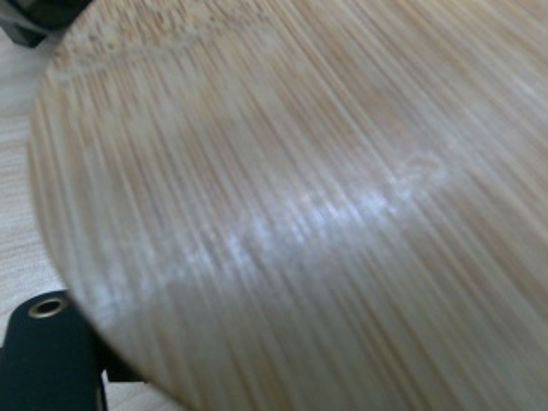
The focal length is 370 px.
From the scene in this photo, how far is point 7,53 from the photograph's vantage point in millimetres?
177

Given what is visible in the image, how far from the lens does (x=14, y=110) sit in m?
0.16

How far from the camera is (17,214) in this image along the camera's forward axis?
0.14m

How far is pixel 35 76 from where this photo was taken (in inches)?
6.72

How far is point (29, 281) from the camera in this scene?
4.99 inches

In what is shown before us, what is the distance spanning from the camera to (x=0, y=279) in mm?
127

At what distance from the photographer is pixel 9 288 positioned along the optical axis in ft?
0.41
